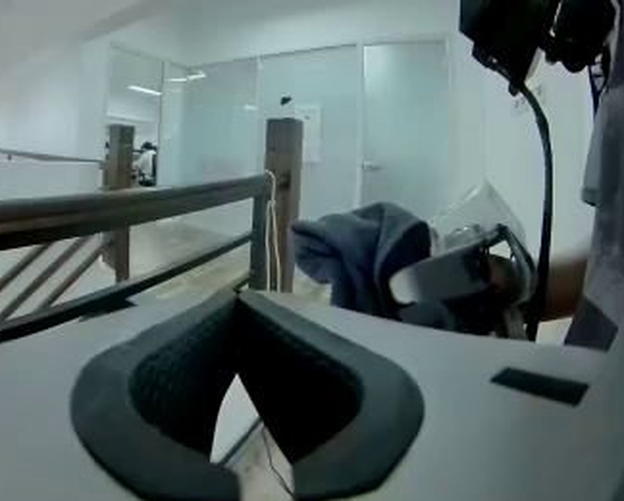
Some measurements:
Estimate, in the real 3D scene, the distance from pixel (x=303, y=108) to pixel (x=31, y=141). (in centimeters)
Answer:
363 cm.
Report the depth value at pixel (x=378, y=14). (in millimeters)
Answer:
2442 mm.
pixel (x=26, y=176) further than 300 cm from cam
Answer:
No.
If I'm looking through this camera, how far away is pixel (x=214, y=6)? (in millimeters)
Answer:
2785 mm.
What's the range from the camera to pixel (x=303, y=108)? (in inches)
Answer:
118 in.
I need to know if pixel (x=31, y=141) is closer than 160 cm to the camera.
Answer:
No.
